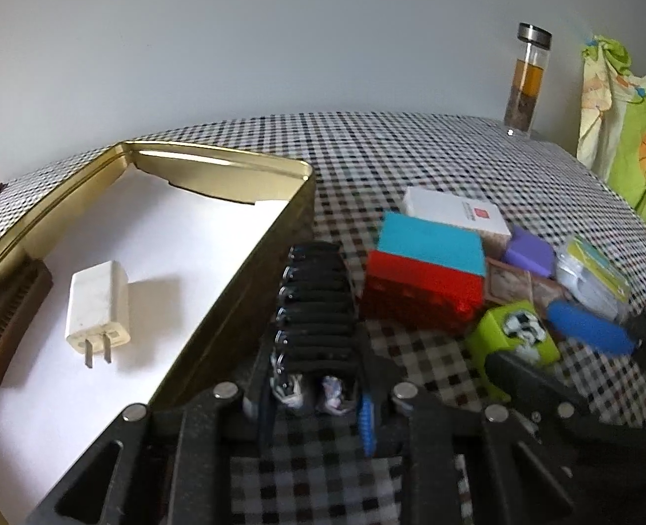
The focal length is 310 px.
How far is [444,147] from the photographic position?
333mm

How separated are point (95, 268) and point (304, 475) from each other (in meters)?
0.151

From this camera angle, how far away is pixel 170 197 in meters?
0.218

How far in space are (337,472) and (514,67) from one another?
2.035 feet

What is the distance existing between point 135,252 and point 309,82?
0.329m

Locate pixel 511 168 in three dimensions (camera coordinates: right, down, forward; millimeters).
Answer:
(236, -115, 311)

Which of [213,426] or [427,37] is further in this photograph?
[427,37]

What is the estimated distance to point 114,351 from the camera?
0.126m

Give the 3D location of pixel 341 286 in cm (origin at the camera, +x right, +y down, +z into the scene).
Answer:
(0.7, 0.9, 10.8)

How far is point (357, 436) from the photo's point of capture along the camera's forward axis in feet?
0.373

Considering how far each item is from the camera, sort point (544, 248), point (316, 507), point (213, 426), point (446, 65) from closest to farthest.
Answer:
point (213, 426) → point (316, 507) → point (544, 248) → point (446, 65)

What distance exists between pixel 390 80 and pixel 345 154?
0.200 metres

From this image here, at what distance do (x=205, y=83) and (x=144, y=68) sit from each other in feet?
0.308

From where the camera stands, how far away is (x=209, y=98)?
0.353 meters

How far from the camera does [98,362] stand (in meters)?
0.120

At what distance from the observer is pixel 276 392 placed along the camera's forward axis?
7.8cm

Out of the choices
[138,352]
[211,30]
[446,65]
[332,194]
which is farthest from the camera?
[446,65]

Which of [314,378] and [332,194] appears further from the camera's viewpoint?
[332,194]

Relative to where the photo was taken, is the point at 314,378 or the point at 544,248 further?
the point at 544,248

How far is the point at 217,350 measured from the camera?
0.360ft

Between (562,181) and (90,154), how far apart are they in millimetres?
660

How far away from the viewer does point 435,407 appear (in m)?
0.070

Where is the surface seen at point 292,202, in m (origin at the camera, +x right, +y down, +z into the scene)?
(-0.015, -0.029, 0.146)
